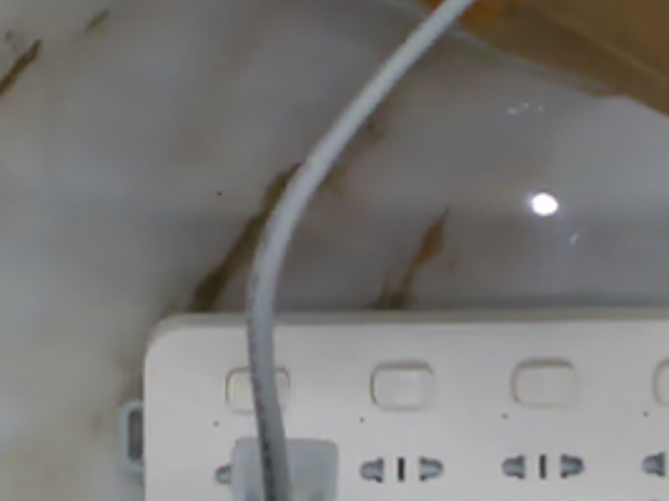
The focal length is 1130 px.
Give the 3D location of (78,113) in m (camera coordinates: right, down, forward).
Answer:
(-0.078, -0.042, 0.342)

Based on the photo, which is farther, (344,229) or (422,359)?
(344,229)

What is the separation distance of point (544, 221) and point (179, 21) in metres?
0.132

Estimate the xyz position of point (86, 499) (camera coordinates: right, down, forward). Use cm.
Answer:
(-7.8, 7.9, 35.7)

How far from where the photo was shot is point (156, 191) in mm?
348

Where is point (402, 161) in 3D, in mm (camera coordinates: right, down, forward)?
(21, -28, 357)

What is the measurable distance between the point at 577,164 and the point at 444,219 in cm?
4.6

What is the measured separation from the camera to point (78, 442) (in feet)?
1.163

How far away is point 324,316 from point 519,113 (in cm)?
9.0

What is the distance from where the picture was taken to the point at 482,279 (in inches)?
14.35

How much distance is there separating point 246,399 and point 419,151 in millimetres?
96

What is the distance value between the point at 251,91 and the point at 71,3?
6.0cm

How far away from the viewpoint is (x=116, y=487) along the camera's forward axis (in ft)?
1.174

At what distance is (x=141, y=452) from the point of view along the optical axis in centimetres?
35.7

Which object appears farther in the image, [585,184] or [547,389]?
[585,184]

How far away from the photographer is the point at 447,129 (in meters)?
0.357

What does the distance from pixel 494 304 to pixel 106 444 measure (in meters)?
0.131

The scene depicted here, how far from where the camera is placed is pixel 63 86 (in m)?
0.341

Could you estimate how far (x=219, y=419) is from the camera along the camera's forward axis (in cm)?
32.7

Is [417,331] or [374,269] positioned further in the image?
[374,269]

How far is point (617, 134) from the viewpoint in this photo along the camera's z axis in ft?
1.194
